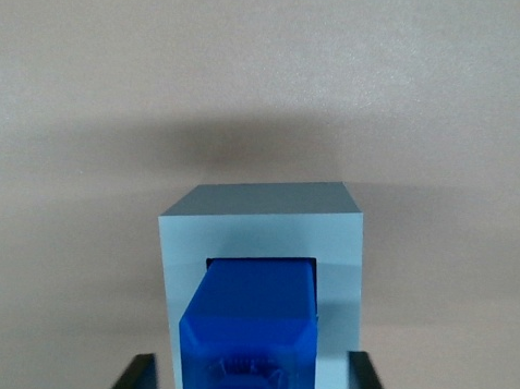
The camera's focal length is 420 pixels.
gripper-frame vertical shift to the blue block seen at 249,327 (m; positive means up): +0.02
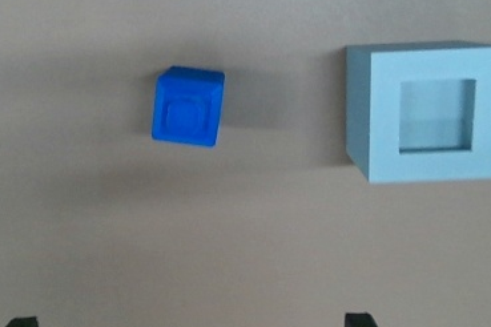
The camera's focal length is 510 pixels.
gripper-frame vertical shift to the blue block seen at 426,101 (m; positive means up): +0.05
